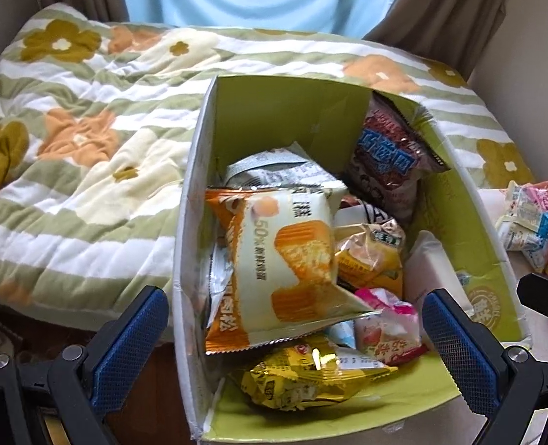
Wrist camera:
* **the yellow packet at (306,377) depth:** 15.1 centimetres
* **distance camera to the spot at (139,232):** 49.1 centimetres
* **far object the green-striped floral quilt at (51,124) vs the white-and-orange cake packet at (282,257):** the green-striped floral quilt
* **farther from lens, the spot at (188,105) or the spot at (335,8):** the spot at (335,8)
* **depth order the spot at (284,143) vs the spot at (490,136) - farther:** the spot at (490,136)
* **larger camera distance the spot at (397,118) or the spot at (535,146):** the spot at (535,146)
